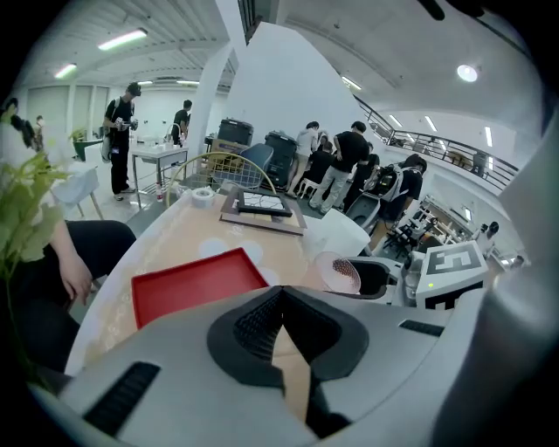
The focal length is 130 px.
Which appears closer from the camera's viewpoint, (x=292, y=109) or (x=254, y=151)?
(x=254, y=151)

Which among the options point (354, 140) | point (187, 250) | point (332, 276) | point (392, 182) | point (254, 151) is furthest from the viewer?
point (354, 140)

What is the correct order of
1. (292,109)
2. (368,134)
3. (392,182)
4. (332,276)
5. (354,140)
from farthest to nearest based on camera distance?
1. (368,134)
2. (292,109)
3. (354,140)
4. (392,182)
5. (332,276)

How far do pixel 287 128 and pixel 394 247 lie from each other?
342.6cm

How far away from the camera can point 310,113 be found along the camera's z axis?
2231 mm

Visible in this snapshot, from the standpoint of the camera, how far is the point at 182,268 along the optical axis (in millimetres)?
176

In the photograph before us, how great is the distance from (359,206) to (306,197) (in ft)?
5.11

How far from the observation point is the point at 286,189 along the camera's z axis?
2588 mm

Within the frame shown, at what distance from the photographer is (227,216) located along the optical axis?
12.40 inches

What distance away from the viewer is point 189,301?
5.83 inches

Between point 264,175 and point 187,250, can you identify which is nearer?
point 187,250

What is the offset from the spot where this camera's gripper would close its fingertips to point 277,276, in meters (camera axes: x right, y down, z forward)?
(-0.014, 0.052, 0.133)

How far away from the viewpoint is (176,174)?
481mm

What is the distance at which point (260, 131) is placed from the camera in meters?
2.27

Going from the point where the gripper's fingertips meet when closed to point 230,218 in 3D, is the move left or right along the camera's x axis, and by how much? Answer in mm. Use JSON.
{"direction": "left", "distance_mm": 135}

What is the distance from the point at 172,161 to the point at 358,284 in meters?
2.09

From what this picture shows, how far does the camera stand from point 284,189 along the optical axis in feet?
8.49

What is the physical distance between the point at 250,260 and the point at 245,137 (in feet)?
7.51

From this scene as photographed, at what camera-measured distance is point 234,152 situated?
184.2cm

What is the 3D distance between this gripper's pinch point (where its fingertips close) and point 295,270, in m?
0.17

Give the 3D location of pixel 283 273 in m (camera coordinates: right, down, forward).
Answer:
(0.006, 0.104, 0.253)

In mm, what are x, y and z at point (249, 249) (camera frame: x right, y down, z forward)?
(-67, 59, 276)

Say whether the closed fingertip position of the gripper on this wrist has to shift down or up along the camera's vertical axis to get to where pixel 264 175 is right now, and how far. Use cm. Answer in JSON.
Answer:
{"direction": "up", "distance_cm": 32.4}

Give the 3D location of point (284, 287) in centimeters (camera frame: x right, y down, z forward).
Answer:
(0.3, 5.4, 10.1)

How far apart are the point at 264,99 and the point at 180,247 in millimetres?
2980

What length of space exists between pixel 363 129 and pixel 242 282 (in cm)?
259.3

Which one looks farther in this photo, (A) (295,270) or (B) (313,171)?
(B) (313,171)
